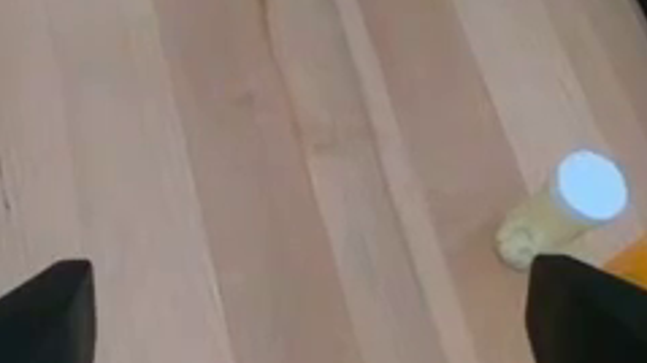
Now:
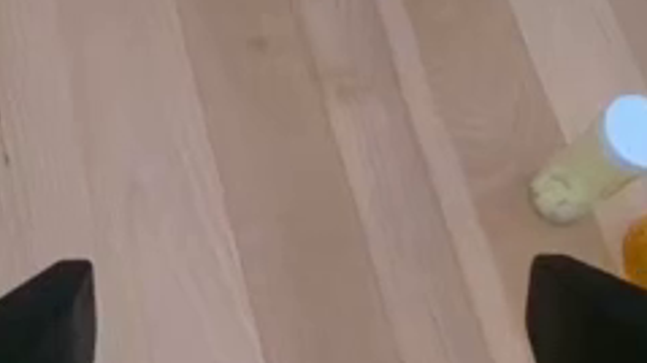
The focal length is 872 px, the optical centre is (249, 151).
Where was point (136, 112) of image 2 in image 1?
[128, 162]
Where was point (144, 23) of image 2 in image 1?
[137, 79]
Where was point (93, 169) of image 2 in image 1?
[87, 214]
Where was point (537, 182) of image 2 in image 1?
[501, 231]
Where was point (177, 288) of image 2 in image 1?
[163, 326]
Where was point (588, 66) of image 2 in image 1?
[551, 124]
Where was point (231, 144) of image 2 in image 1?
[216, 193]
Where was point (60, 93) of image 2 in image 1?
[58, 143]
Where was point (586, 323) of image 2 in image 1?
on the gripper
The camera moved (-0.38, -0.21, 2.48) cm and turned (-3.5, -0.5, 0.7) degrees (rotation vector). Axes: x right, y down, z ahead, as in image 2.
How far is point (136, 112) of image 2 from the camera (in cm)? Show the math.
Same point in image 1: (128, 162)
Lens distortion: small
With the camera's turn undone = (128, 162) rotated by (3.5, 0.5, -0.7) degrees = (135, 110)
Disparity in y = 110 - 112 = -2 px, too small to triangulate
Estimated depth ~ 33.1 cm
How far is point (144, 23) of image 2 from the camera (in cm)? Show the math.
Same point in image 1: (137, 79)
Lens distortion: small
With the camera's turn undone = (137, 79) rotated by (3.5, 0.5, -0.7) degrees = (143, 26)
Disparity in y = 26 - 23 = 3 px, too small to triangulate
Estimated depth ~ 34.6 cm
